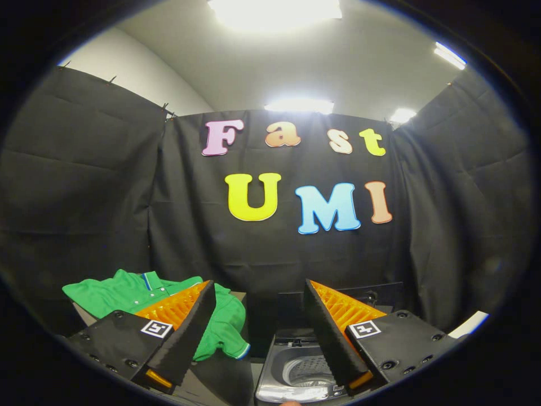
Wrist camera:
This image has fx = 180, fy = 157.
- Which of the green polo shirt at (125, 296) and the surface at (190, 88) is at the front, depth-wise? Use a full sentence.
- Comparing how far the green polo shirt at (125, 296) and the surface at (190, 88) are from the camera, the nearer is the green polo shirt at (125, 296).
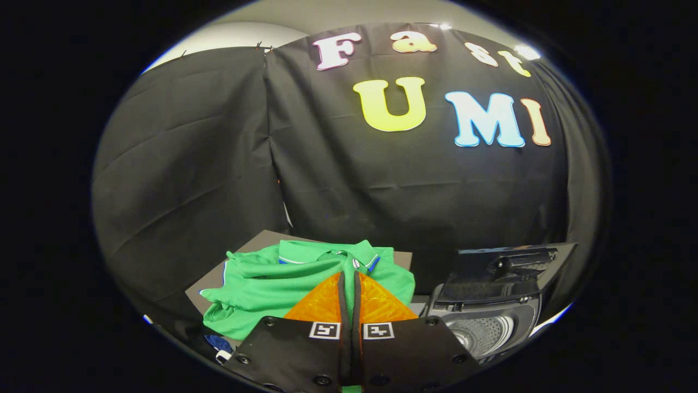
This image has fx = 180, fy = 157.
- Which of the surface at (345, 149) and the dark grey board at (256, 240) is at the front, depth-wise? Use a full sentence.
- Comparing how far the surface at (345, 149) and the dark grey board at (256, 240) are from the camera, the nearer is the dark grey board at (256, 240).
